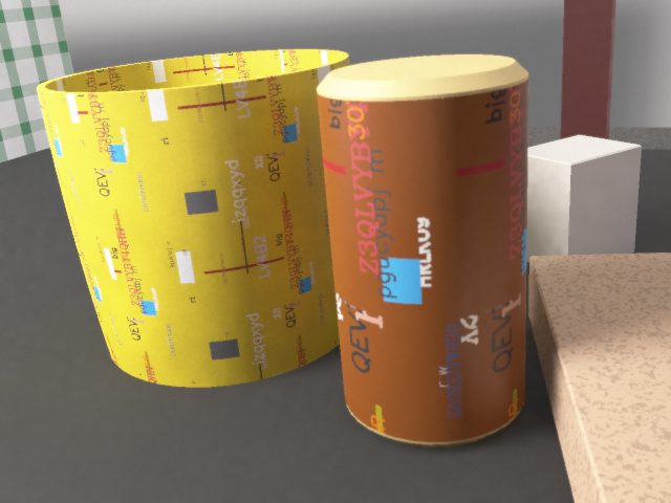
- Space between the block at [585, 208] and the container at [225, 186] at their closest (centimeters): 9.2
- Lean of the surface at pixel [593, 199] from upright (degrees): 0
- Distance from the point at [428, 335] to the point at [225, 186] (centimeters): 9.2
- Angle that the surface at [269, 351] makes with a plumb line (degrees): 5
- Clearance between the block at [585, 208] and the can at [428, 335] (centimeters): 9.5
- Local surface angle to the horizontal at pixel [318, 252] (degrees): 87
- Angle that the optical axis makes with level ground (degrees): 21
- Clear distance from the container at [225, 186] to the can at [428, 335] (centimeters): 2.0
